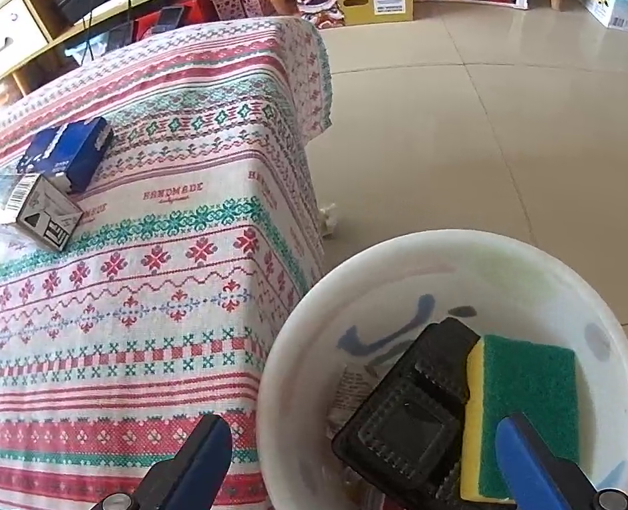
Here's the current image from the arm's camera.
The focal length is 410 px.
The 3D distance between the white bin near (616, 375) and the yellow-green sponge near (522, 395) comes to 51mm.
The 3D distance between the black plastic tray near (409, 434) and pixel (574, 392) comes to 94mm.
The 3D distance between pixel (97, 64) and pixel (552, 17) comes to 1067mm.
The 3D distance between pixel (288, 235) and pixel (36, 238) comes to 173mm.
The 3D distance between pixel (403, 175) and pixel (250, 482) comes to 538mm.
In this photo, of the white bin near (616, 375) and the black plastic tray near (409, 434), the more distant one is the black plastic tray.
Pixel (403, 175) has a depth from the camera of 619mm.
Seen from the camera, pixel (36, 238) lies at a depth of 218mm.
